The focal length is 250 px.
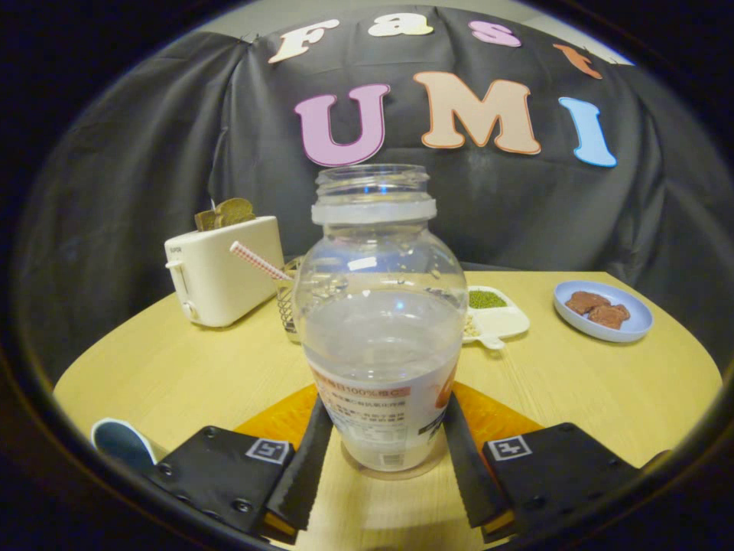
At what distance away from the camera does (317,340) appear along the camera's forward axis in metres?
0.078

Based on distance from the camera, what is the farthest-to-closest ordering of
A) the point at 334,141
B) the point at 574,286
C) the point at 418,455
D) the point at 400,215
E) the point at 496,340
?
the point at 334,141
the point at 574,286
the point at 496,340
the point at 418,455
the point at 400,215

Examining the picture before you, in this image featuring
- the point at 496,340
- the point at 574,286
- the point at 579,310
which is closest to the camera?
the point at 496,340

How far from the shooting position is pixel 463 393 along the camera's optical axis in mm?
111

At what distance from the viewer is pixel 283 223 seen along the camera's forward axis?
757mm

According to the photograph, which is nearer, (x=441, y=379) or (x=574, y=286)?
(x=441, y=379)

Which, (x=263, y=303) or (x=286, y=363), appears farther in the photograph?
(x=263, y=303)

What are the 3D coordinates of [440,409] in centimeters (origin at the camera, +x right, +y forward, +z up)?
(3.0, 9.1, -6.7)

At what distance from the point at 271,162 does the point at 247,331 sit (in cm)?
65.1

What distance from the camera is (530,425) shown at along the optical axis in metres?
0.070

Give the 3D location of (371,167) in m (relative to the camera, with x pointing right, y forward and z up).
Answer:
(0.001, 0.073, 0.039)

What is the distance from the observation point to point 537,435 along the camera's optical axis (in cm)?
5.6

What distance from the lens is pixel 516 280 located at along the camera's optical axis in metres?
0.395

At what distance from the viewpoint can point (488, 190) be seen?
0.549 metres

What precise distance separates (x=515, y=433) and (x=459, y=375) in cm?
14.3

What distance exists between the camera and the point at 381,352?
0.236 feet

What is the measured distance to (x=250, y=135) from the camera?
67.7 cm

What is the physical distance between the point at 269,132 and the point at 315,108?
0.592 ft

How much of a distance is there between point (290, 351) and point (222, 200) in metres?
0.790

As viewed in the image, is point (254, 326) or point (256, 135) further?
point (256, 135)

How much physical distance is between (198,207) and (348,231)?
2.858ft

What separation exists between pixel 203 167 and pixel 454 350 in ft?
3.157

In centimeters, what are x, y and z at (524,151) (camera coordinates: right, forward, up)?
(39.3, 48.0, 37.7)
